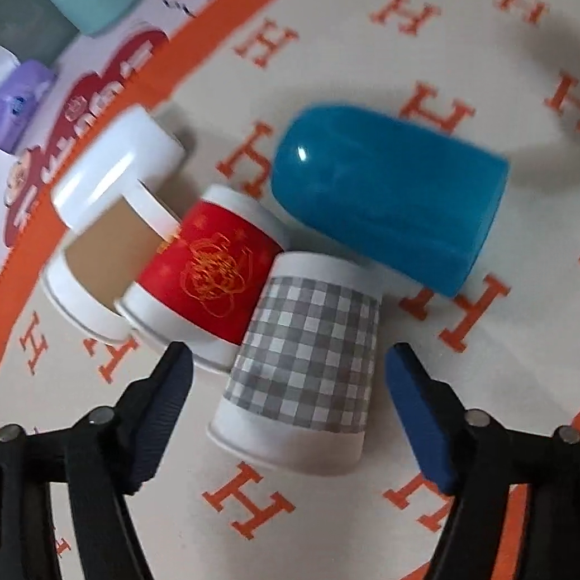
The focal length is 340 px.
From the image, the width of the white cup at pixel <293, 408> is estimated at 5.6 cm.
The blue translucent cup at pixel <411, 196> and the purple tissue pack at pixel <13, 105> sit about 50.6 cm from each other.
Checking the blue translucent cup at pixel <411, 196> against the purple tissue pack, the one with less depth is the blue translucent cup.
